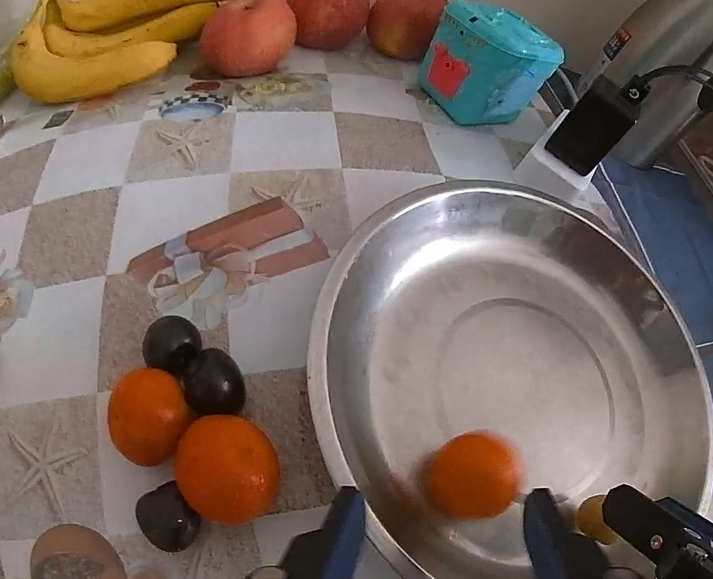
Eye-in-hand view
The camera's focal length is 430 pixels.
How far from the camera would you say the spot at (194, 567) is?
It's about 0.135 meters away.

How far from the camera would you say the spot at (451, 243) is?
It's about 0.231 meters away.

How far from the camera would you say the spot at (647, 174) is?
It's about 0.369 meters away.

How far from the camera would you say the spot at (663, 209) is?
It's about 0.342 meters away.

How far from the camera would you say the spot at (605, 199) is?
It's about 0.315 meters away.

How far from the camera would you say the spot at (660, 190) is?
It's about 0.363 meters away.

